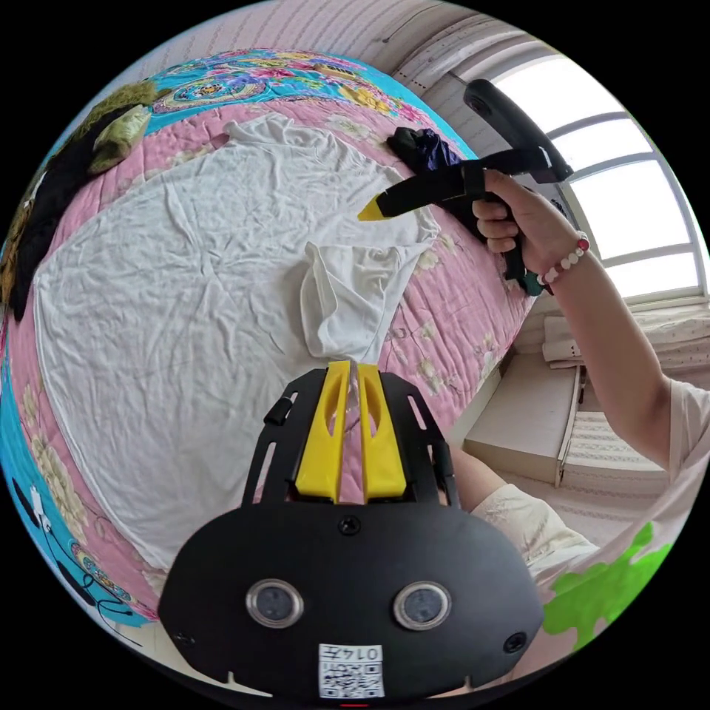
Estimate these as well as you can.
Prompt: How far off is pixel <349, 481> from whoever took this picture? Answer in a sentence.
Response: In camera coordinates, pixel <349, 481> has a depth of 8.4 inches.

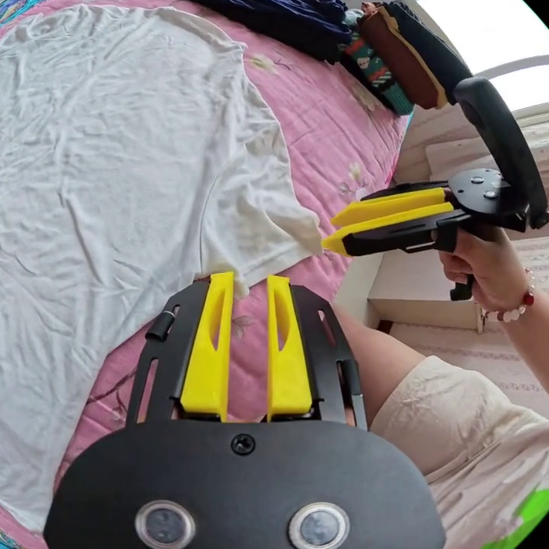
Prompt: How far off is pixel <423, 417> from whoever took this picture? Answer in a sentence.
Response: In camera coordinates, pixel <423, 417> has a depth of 7.9 inches.

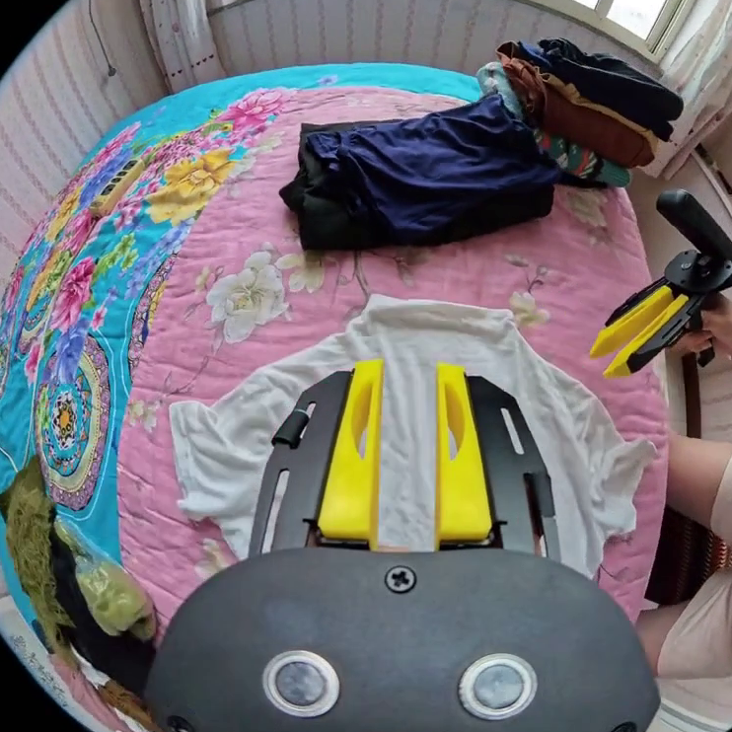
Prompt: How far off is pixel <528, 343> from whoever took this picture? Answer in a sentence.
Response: In camera coordinates, pixel <528, 343> has a depth of 10.2 inches.

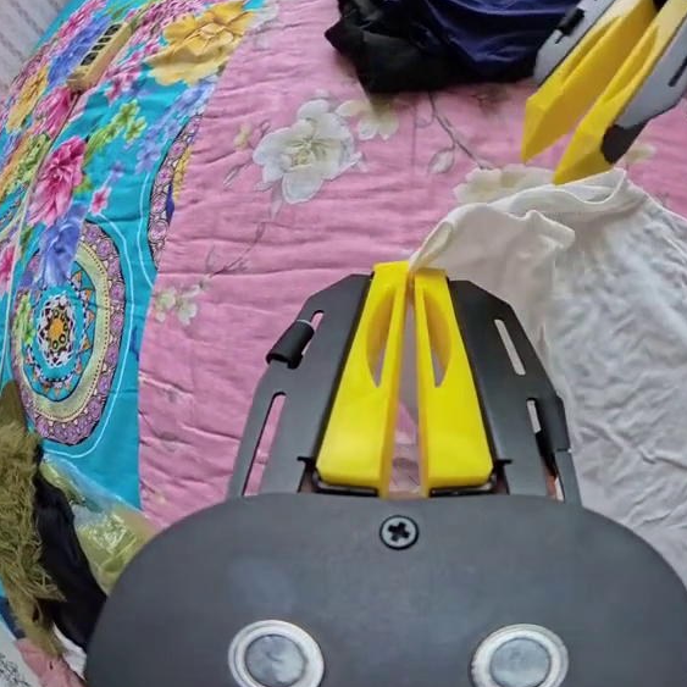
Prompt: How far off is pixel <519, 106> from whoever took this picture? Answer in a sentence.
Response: In camera coordinates, pixel <519, 106> has a depth of 9.3 inches.

